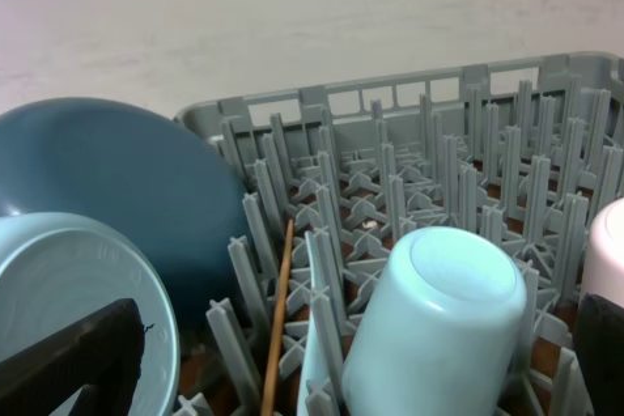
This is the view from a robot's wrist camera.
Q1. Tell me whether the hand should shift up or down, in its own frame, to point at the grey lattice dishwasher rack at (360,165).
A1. down

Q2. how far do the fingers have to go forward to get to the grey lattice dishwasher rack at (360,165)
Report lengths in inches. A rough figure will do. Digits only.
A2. 15

